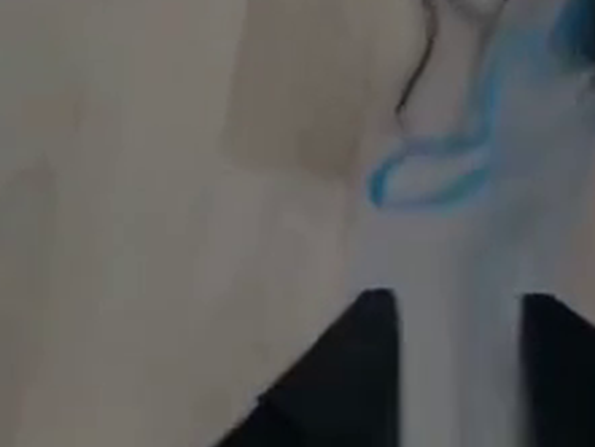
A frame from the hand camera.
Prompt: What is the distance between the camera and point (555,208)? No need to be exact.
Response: roughly 0.27 m

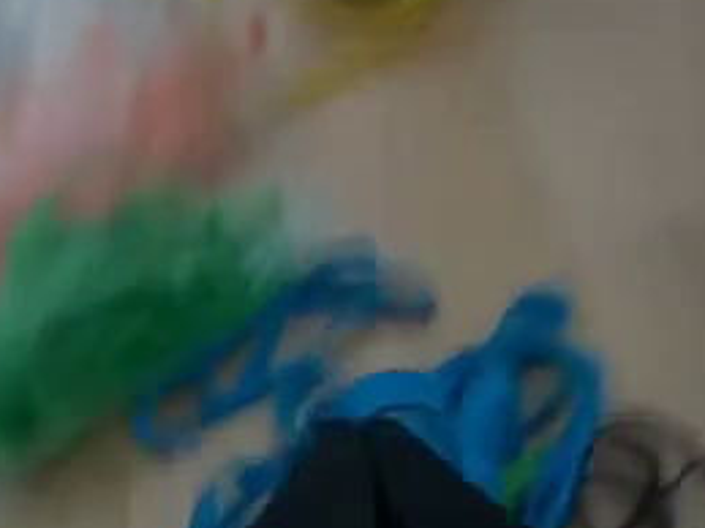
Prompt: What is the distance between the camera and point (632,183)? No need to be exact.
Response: roughly 0.27 m

